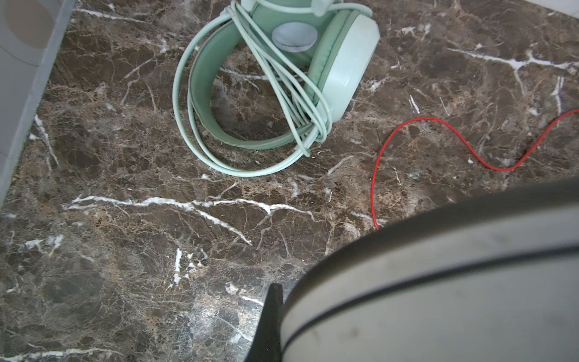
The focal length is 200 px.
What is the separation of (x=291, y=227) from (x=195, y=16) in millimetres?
295

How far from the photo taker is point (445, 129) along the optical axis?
0.907 feet

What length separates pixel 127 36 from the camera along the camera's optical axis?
27.0cm

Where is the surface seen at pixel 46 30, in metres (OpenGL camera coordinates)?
(-0.327, 0.193, -0.276)

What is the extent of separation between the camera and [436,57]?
28.3 cm

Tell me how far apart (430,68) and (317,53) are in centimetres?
20.3

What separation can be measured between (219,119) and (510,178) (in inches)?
15.68

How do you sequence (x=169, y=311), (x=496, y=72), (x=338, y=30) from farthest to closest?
(x=496, y=72) → (x=169, y=311) → (x=338, y=30)

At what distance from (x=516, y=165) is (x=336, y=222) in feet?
0.842

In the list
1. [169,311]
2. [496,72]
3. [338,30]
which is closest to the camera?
[338,30]

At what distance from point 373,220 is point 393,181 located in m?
0.056

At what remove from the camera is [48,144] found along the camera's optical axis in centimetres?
25.7

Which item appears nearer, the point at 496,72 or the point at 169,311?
the point at 169,311

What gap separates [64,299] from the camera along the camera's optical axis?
0.245 m

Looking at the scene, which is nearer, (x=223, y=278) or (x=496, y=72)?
(x=223, y=278)

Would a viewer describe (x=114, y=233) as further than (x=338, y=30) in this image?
Yes

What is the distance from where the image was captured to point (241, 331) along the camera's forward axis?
0.817ft

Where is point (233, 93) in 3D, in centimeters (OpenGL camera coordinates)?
(-7.1, 10.8, -26.9)

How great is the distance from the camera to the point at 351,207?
0.867ft

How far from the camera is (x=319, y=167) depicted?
0.874 ft

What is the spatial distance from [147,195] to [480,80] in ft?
1.550

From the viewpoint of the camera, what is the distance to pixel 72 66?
0.868 ft

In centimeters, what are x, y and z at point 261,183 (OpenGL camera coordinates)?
(-3.4, -0.3, -26.2)
